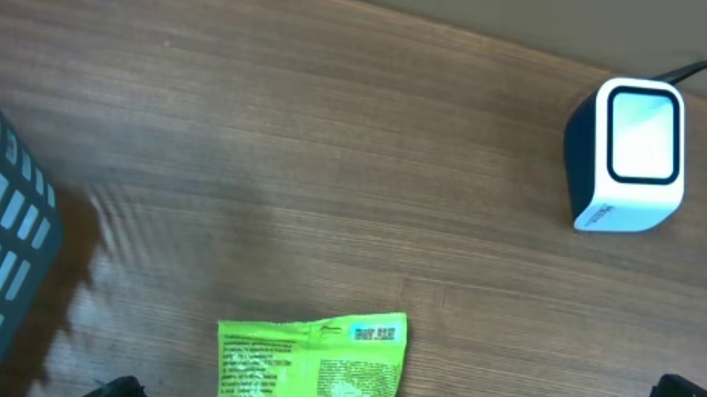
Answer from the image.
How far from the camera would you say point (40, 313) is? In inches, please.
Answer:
15.3 in.
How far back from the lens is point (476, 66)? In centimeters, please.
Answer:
52.1 cm.
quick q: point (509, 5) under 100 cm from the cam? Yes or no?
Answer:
Yes.
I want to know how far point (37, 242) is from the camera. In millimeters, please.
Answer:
370 mm.
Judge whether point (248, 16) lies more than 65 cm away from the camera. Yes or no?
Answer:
No.
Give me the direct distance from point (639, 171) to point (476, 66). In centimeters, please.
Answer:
19.7 cm.
